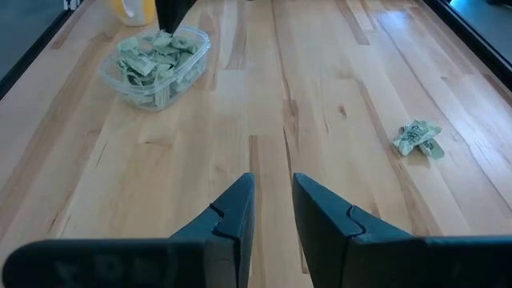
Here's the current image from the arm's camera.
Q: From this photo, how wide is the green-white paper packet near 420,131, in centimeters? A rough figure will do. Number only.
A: 3
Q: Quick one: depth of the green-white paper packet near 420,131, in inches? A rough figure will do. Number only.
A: 12
